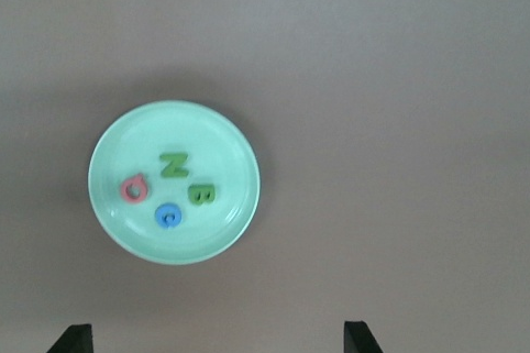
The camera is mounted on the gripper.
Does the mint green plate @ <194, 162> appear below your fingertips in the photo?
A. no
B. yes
A
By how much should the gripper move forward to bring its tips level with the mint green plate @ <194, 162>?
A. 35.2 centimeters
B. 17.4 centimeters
A
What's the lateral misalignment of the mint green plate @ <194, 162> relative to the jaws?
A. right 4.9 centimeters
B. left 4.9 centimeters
B
